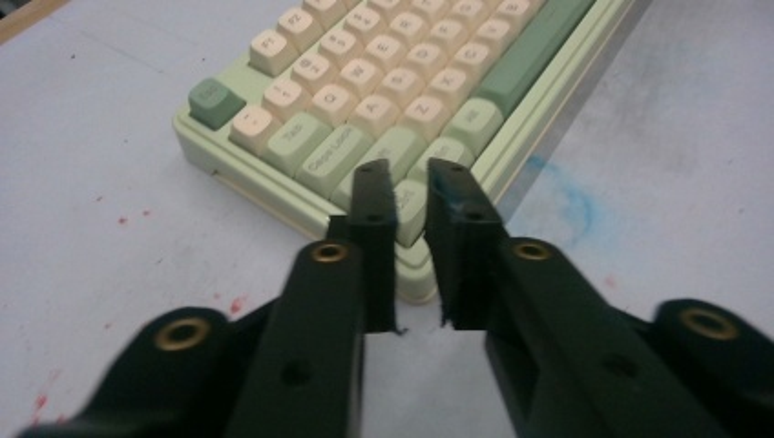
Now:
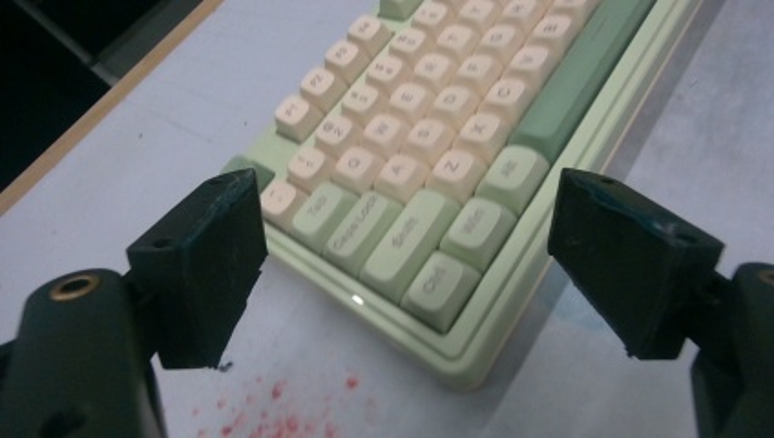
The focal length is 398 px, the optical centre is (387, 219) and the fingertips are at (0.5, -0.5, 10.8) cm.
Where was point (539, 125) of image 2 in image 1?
[498, 84]
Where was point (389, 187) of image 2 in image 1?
[364, 121]
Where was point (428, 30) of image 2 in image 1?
out of view
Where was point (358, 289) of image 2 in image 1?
[329, 208]
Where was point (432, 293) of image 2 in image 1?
[401, 211]
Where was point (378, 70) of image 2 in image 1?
[356, 19]
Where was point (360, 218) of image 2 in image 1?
[335, 145]
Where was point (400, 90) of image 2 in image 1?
[376, 40]
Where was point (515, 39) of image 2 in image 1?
[481, 12]
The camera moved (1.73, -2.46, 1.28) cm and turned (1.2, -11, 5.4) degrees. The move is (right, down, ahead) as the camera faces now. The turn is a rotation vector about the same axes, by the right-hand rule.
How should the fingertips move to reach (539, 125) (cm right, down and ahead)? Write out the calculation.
In image 1: (498, 84)
Lens distortion: small
With the camera's turn undone = (498, 84) rotated by (-1.2, 11, -5.4) degrees = (571, 70)
Shift in y = 70 - 125 = -55 px
Pixels from centre = 70 - 219 = -149 px
Depth = (focal length · move down - pixels from centre · move ahead) / shift = (398 · (-2.46) - (-149) · 1.28) / (-55) = (-979.08 - (-190.72)) / (-55) = -788.36 / (-55) = 14.3 cm
Right of the camera = (x - centre x) · depth / focal length = (539 - 387) · 14.3 / 398 = 5.5 cm
Down from the camera = (y - centre y) · depth / focal length = (125 - 219) · 14.3 / 398 = -3.4 cm
From the fingertips = (right, down, depth) - fingertips = (5.5, -3.4, 14.3) - (0.5, -0.5, 10.8) = (5.0, -2.9, 3.5) cm
Between the fingers? no
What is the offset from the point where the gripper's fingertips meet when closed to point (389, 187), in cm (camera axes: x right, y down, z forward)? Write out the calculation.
In image 1: (364, 121)
Lens distortion: small
With the camera's turn undone = (364, 121) rotated by (-1.2, 11, -5.4) degrees = (432, 128)
Shift in y = 128 - 187 = -59 px
Pixels from centre = 128 - 219 = -91 px
Depth = (focal length · move down - pixels from centre · move ahead) / shift = (398 · (-2.46) - (-91) · 1.28) / (-59) = (-979.08 - (-116.48)) / (-59) = -862.6 / (-59) = 14.6 cm
Right of the camera = (x - centre x) · depth / focal length = (389 - 387) · 14.6 / 398 = 0.1 cm
Down from the camera = (y - centre y) · depth / focal length = (187 - 219) · 14.6 / 398 = -1.2 cm
From the fingertips = (right, down, depth) - fingertips = (0.1, -1.2, 14.6) - (0.5, -0.5, 10.8) = (-0.4, -0.7, 3.8) cm
Between the fingers? no
